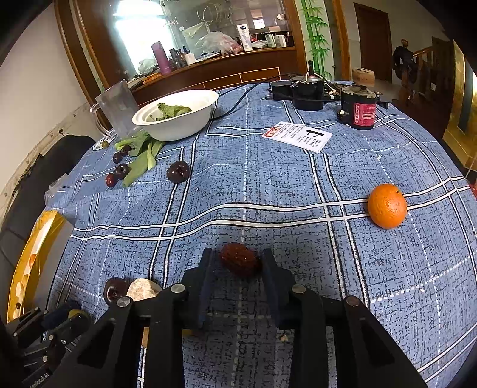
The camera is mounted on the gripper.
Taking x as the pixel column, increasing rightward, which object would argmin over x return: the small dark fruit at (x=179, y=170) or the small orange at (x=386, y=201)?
the small dark fruit
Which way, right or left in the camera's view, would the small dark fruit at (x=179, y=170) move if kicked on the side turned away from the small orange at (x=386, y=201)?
right
